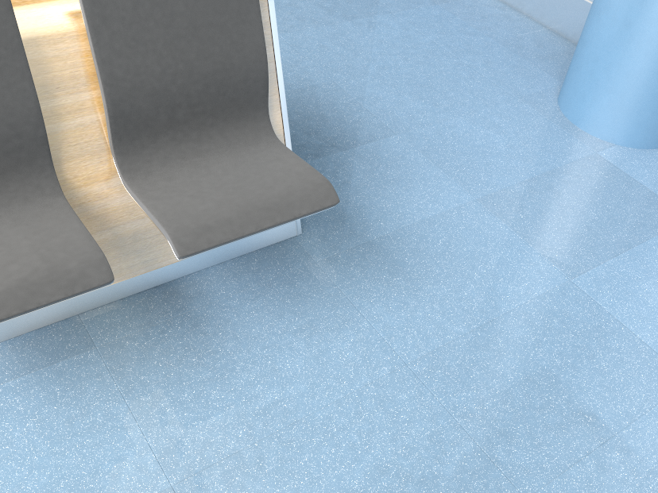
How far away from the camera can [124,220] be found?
6.81 ft

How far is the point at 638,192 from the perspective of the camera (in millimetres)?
2858

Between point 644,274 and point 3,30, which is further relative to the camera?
point 644,274

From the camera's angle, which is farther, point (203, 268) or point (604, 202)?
point (604, 202)

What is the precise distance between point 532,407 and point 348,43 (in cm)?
221

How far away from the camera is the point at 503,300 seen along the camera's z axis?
2.31m

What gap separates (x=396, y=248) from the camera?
8.03ft

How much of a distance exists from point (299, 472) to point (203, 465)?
238 mm

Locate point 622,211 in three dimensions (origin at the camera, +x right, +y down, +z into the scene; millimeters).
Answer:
(1161, -138, 2748)

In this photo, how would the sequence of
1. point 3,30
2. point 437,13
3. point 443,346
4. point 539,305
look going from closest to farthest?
point 3,30 → point 443,346 → point 539,305 → point 437,13

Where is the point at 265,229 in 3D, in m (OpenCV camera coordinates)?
(-0.17, -0.05, 1.88)

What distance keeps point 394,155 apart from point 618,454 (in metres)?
1.43

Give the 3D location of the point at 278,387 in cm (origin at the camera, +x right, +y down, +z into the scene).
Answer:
(-14, 39, 197)

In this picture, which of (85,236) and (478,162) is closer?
(85,236)

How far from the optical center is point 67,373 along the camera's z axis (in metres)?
1.93

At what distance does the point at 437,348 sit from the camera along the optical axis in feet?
6.98

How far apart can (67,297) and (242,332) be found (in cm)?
59

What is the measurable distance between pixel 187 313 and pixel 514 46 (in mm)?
2507

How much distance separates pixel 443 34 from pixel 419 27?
14cm

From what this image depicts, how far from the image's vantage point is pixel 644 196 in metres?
2.84

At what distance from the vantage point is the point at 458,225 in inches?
101

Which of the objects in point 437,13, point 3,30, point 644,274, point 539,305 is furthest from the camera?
point 437,13

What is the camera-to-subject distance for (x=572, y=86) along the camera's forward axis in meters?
3.18
